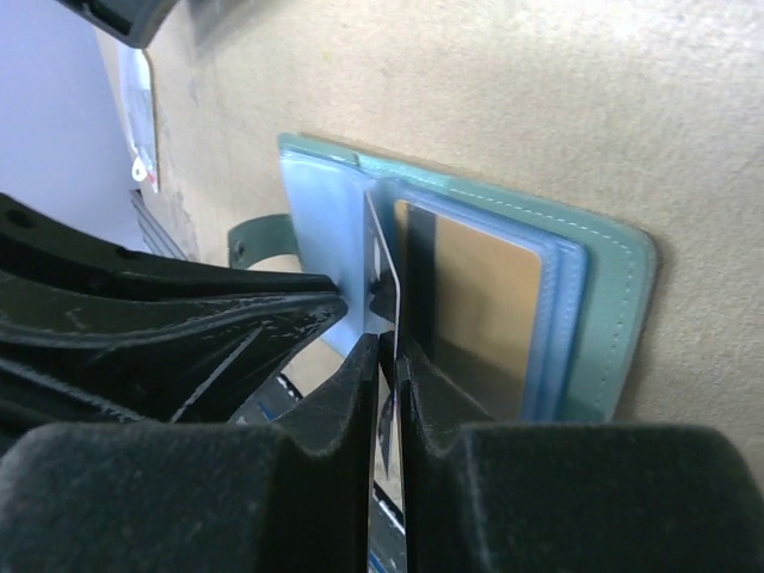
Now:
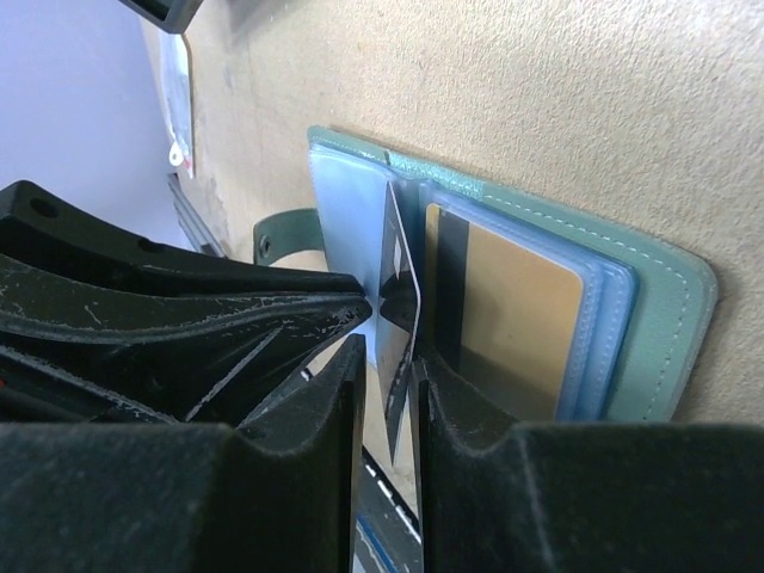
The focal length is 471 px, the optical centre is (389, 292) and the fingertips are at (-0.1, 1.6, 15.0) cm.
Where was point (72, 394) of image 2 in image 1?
[57, 400]
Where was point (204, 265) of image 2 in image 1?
[182, 270]
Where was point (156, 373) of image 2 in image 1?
[139, 377]
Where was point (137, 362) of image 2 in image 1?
[121, 366]
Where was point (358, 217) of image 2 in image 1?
[331, 219]
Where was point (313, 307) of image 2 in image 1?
[291, 306]
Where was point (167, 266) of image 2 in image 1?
[146, 272]
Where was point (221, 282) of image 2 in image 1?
[200, 286]
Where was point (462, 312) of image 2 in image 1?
[434, 303]
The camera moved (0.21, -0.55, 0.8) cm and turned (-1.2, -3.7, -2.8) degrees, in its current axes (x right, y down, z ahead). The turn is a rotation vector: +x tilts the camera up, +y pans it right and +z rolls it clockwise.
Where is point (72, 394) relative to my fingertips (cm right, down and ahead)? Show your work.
In image 1: (57, 400)
Lens distortion: small
Without the rotation = (57, 400) rotated by (1.2, 3.7, 2.8) degrees = (97, 371)
Disparity in x = 97 - 72 = 25 px
Pixels from centre = 97 - 389 = -292 px
Depth = (focal length * move right - pixels from centre * move ahead) / disparity = (471 * 0.21 - (-292) * 0.8) / 25 = (98.91 - (-233.6)) / 25 = 332.51 / 25 = 13.3 cm
Right of the camera = (x - centre x) * depth / focal length = (72 - 389) * 13.3 / 471 = -9.0 cm
Down from the camera = (y - centre y) * depth / focal length = (394 - 292) * 13.3 / 471 = 2.9 cm
From the fingertips = (right, down, depth) - fingertips = (-9.0, 2.9, 13.3) - (-0.1, 1.6, 15.0) = (-8.9, 1.3, -1.7) cm
Would the fingertips close on that exact spot? no
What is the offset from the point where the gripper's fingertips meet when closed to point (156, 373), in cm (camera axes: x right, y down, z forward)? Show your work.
In image 1: (139, 377)
Lens distortion: small
Without the rotation = (139, 377) rotated by (1.2, 3.7, 2.8) degrees = (174, 353)
Disparity in y = 353 - 373 = -20 px
Pixels from centre = 353 - 292 = 61 px
Depth = (focal length * move down - pixels from centre * move ahead) / disparity = (471 * (-0.55) - 61 * 0.8) / (-20) = (-259.05 - 48.8) / (-20) = -307.85 / (-20) = 15.4 cm
Right of the camera = (x - centre x) * depth / focal length = (156 - 389) * 15.4 / 471 = -7.6 cm
Down from the camera = (y - centre y) * depth / focal length = (373 - 292) * 15.4 / 471 = 2.6 cm
From the fingertips = (right, down, depth) - fingertips = (-7.6, 2.6, 15.4) - (-0.1, 1.6, 15.0) = (-7.5, 1.0, 0.4) cm
Would the fingertips close on that exact spot? no
